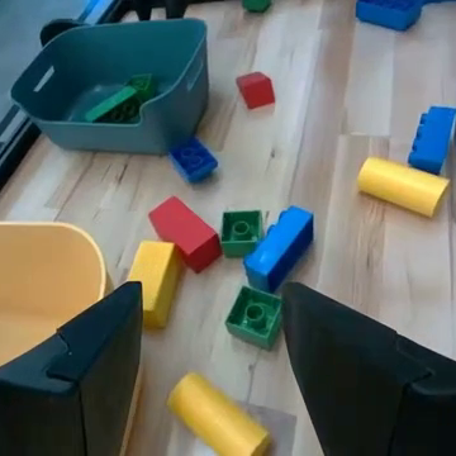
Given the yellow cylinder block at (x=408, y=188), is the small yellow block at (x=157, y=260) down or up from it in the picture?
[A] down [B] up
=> A
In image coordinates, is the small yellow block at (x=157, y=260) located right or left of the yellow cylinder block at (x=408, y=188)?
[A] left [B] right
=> A
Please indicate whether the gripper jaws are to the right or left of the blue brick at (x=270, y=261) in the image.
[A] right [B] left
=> B
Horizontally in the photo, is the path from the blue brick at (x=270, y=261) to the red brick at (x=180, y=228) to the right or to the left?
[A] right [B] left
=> B
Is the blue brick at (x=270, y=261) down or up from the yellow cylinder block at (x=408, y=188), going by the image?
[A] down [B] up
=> A
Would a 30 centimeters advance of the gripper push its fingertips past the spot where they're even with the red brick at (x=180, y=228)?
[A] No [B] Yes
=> B
